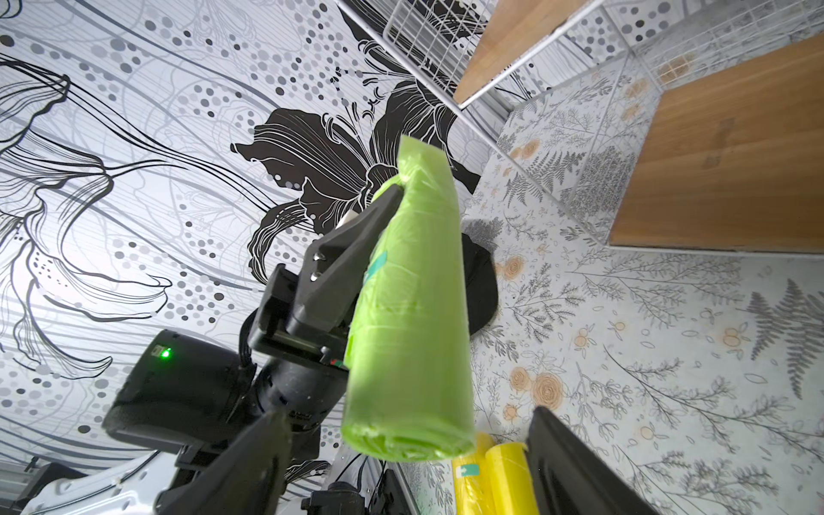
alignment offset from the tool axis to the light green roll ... left by 0.001m and up by 0.008m
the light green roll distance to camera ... 0.089m
